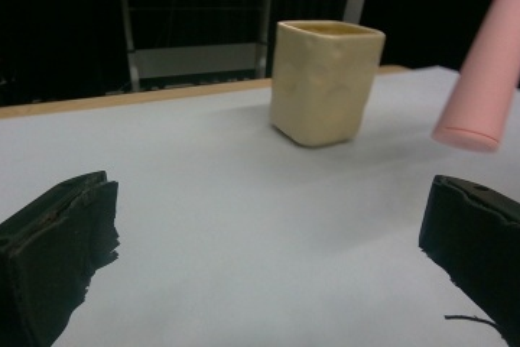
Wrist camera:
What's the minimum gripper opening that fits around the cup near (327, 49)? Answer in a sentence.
The real width of the cup near (327, 49) is roughly 10.0 cm.
